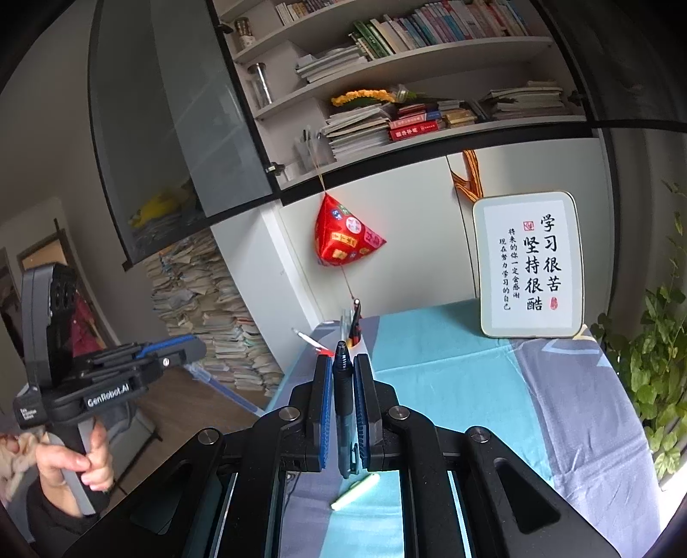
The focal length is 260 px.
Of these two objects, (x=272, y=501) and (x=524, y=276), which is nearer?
(x=272, y=501)

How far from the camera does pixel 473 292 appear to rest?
723 mm

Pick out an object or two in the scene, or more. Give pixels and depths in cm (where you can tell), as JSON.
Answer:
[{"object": "dark pen", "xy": [344, 398], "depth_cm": 11.1}, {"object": "green highlighter", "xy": [354, 491], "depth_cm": 24.1}, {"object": "plant", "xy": [652, 369]}]

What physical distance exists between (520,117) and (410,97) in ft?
1.128

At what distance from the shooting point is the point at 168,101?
428mm

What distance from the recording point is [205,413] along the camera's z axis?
1.260m

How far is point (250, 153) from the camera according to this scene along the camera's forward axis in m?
0.685

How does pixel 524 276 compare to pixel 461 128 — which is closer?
pixel 524 276

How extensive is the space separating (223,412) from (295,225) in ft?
3.574

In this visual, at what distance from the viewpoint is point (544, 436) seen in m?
0.208

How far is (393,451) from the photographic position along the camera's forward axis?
68mm

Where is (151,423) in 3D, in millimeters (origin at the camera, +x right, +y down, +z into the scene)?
(-1082, 744, 1087)

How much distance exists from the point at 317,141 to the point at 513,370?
0.755 meters

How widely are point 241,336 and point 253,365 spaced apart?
164 mm

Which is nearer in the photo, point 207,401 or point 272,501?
point 272,501

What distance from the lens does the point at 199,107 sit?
0.509 meters

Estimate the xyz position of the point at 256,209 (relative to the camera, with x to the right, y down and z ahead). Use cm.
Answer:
(-25.2, -24.8, 72.9)

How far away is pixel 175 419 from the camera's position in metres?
1.262
